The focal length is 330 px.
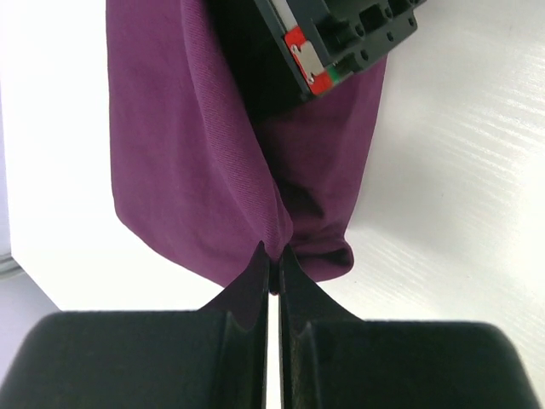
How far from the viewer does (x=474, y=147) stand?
0.581ft

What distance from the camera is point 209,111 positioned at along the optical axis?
132 mm

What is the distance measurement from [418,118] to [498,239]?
81 mm

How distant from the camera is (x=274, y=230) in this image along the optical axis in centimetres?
13.1

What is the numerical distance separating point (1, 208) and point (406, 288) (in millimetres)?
625

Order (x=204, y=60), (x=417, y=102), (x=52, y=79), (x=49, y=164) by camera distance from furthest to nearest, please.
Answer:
(x=49, y=164), (x=52, y=79), (x=417, y=102), (x=204, y=60)

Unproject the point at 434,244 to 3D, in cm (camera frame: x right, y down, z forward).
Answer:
(9.5, 2.3, 20.1)

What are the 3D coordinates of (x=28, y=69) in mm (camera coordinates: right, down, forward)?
(-302, -166, 397)

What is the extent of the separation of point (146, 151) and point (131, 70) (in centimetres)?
5.7

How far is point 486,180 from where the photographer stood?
17.8 centimetres

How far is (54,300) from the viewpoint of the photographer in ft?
1.746

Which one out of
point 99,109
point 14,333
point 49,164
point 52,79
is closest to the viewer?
point 99,109

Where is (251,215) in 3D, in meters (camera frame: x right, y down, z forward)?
(-0.011, 0.003, 0.135)

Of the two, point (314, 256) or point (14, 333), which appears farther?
point (14, 333)

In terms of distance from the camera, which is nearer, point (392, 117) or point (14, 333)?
point (392, 117)

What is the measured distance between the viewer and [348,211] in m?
0.206

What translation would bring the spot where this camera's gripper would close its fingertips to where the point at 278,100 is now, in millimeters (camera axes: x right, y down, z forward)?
(1, -67, -3)

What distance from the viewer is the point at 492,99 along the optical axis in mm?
168

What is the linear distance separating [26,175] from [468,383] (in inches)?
22.90

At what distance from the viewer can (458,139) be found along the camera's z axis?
7.09 inches

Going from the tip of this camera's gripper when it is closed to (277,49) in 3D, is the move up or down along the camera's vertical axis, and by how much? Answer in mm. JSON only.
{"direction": "up", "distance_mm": 81}

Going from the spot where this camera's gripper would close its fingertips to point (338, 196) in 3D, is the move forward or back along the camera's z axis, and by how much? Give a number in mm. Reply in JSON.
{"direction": "forward", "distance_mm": 47}

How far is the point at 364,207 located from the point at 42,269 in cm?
54.1

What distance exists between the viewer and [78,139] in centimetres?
37.8

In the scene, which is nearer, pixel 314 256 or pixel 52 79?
pixel 314 256

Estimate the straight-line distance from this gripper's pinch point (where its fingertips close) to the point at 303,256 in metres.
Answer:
0.045

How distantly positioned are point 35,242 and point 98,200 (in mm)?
217
